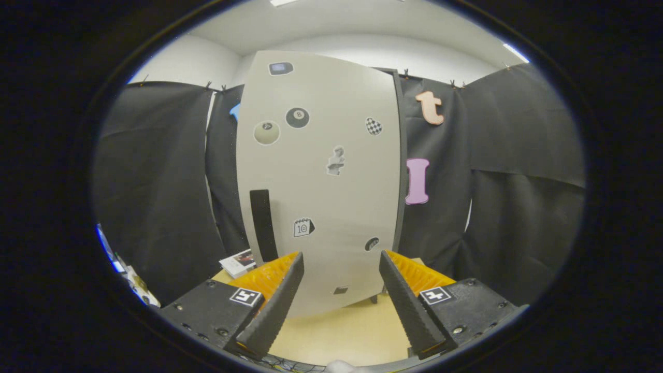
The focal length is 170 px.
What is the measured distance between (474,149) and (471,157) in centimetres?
6.4

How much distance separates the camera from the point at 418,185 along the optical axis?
888mm

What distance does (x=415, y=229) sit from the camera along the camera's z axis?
927 mm

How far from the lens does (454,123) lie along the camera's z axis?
798mm

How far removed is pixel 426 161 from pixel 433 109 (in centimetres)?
40.9

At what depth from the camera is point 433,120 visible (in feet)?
2.68

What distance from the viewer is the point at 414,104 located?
82.4 centimetres

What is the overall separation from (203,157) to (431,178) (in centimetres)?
149.9

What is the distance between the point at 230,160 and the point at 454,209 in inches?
59.24

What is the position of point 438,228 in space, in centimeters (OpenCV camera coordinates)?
(65.9, 29.4, 90.2)

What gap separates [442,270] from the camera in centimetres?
93.3

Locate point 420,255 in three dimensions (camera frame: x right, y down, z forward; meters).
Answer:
(0.577, 0.527, 0.946)

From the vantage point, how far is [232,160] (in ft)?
3.04

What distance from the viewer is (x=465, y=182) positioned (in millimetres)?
830

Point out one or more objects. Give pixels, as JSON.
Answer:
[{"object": "black vertical handle strip", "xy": [262, 225]}, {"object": "tall pale grey shoe cabinet", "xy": [331, 181]}, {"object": "light yellow floor", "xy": [336, 331]}]
